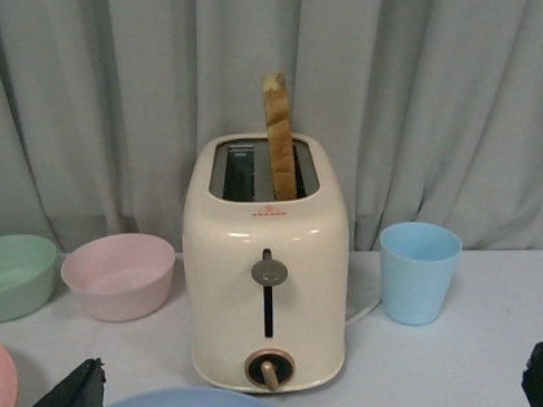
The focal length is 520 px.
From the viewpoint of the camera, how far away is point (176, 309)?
1.751ft

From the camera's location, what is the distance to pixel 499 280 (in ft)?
1.918

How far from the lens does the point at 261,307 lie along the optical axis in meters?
0.374

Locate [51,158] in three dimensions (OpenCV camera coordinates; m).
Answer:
(-0.242, -0.049, 0.563)

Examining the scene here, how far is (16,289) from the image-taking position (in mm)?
499

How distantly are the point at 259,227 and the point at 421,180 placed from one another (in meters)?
0.273

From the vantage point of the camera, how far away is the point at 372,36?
481mm

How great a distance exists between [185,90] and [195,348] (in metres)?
0.255

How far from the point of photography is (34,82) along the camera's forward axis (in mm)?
523

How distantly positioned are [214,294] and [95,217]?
11.22 inches

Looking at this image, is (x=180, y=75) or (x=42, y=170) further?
(x=42, y=170)

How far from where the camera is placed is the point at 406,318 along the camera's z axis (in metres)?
0.509

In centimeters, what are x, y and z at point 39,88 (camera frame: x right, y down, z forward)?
(-23.7, -11.7, 52.7)

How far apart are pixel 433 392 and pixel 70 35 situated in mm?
457

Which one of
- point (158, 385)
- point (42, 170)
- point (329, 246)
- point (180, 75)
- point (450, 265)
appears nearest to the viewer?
point (329, 246)

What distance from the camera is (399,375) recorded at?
45.2 cm

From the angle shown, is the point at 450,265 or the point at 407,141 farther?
the point at 407,141

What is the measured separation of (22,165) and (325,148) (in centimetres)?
33.2

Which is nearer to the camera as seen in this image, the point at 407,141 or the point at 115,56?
the point at 115,56

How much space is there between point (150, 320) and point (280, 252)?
0.223m

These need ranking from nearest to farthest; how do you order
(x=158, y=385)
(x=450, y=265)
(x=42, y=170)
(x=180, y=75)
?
1. (x=158, y=385)
2. (x=450, y=265)
3. (x=180, y=75)
4. (x=42, y=170)

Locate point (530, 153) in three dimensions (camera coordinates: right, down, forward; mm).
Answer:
(278, -53, 569)

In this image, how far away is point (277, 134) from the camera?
16.26 inches
